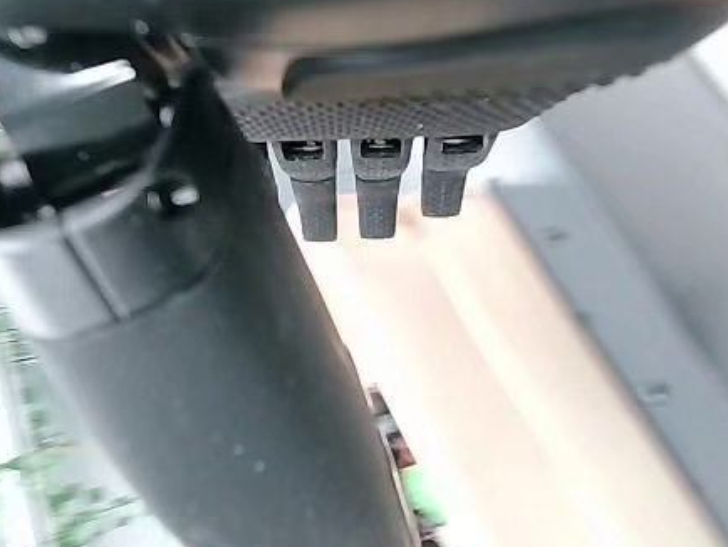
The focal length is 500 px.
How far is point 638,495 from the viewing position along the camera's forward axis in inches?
9.74

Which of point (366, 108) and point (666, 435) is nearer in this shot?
point (366, 108)

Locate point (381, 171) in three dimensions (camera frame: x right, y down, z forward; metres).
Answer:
(0.004, -0.028, 0.143)

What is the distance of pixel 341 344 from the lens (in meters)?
0.09

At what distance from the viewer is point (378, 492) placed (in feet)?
0.32

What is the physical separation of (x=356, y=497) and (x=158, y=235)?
0.06 metres

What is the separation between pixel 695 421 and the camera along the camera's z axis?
25.6 cm

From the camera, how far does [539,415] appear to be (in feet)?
0.82

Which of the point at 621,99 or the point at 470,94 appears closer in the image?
the point at 470,94

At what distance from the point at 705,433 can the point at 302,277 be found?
255 millimetres

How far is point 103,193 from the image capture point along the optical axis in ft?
0.17

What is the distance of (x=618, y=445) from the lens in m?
0.26

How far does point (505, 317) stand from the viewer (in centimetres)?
27.6

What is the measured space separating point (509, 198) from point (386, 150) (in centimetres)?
19.7

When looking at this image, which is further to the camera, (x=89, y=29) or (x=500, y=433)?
(x=500, y=433)

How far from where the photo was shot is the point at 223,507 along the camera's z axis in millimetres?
76

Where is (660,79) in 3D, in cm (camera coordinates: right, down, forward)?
(25.3, -16.6, 47.3)

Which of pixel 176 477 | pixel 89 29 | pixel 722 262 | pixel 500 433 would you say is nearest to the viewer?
pixel 89 29

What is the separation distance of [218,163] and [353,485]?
0.200 feet

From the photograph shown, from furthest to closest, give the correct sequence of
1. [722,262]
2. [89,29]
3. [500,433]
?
[722,262] → [500,433] → [89,29]

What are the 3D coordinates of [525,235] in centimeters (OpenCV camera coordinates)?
(9.2, -2.2, 30.6)

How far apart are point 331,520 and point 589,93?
37.5cm

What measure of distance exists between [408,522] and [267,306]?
0.07 metres
